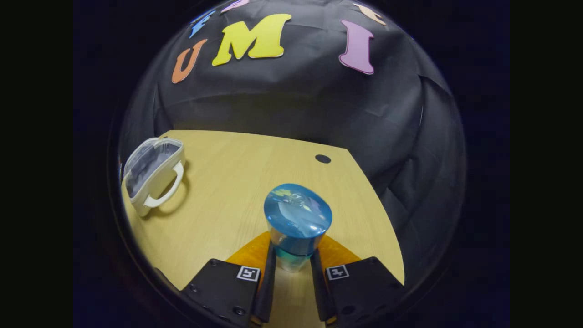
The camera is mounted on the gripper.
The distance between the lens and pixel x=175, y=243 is 170mm.
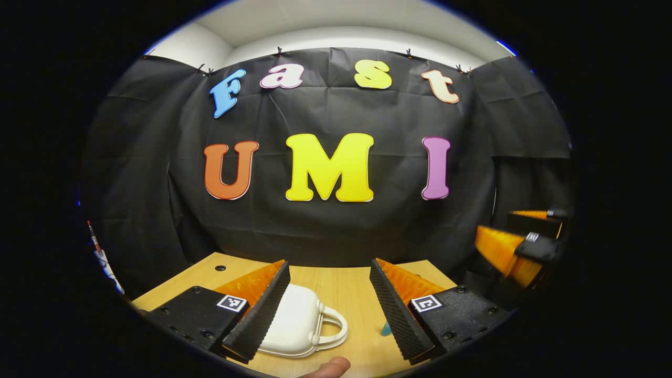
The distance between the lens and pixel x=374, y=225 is 605mm.
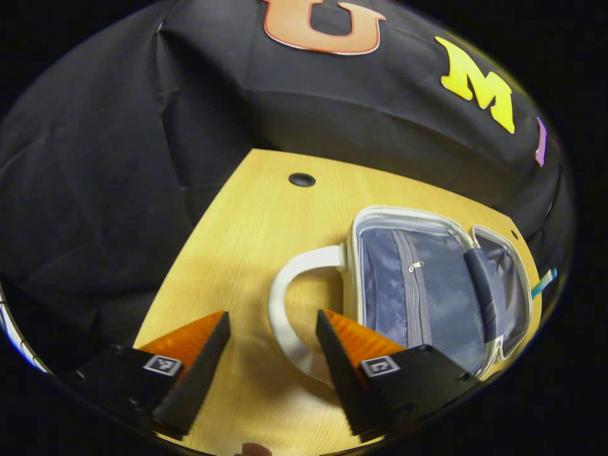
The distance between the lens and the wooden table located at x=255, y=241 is 260mm.
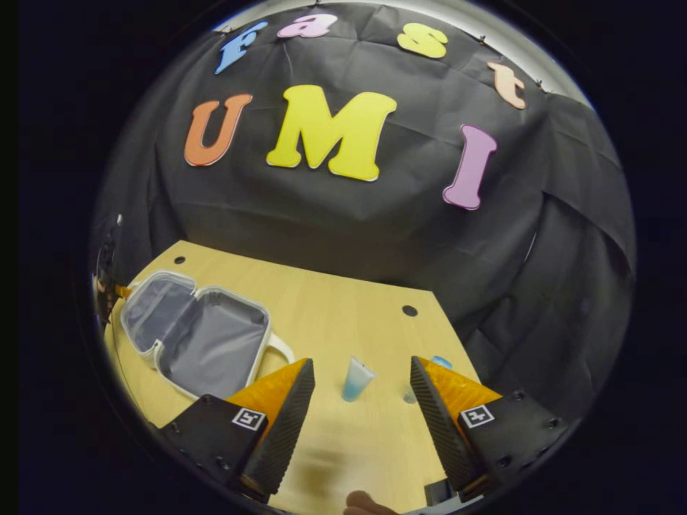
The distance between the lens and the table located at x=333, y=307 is 648mm.
